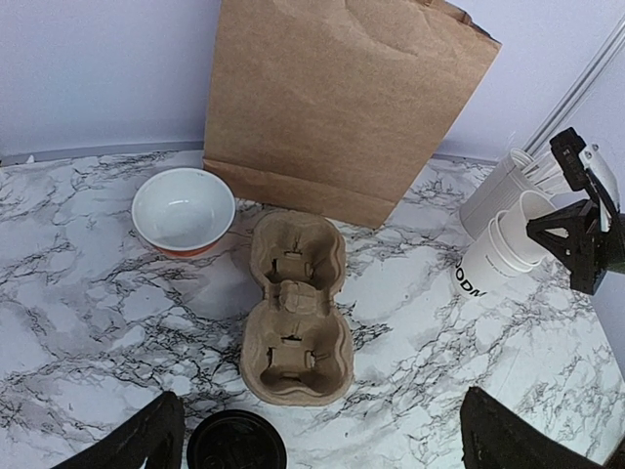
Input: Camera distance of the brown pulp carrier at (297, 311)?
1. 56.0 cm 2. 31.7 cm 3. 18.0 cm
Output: 2. 31.7 cm
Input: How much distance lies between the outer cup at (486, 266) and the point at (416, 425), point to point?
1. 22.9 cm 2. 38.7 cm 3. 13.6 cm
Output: 1. 22.9 cm
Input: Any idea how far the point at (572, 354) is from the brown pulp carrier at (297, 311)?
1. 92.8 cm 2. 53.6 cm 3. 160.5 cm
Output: 2. 53.6 cm
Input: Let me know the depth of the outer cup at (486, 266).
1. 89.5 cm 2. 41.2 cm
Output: 2. 41.2 cm
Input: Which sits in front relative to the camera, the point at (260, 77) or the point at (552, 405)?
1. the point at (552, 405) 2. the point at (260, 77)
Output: 2. the point at (260, 77)
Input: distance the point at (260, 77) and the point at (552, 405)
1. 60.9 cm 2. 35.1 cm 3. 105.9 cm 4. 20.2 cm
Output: 1. 60.9 cm
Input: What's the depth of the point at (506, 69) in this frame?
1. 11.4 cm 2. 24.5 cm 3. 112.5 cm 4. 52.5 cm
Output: 4. 52.5 cm
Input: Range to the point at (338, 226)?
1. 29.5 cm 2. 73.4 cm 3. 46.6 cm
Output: 3. 46.6 cm
